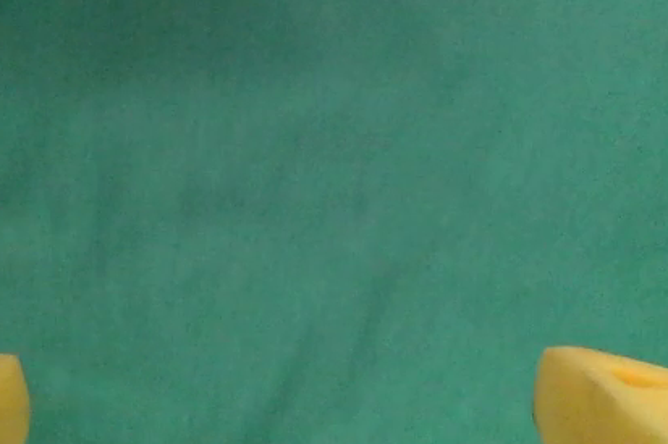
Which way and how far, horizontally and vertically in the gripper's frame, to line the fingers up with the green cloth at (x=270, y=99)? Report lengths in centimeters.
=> 0.1 left, 2.6 down
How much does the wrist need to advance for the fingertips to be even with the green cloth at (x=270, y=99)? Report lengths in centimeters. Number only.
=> 18.1
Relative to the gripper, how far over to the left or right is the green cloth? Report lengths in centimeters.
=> 0.1 left
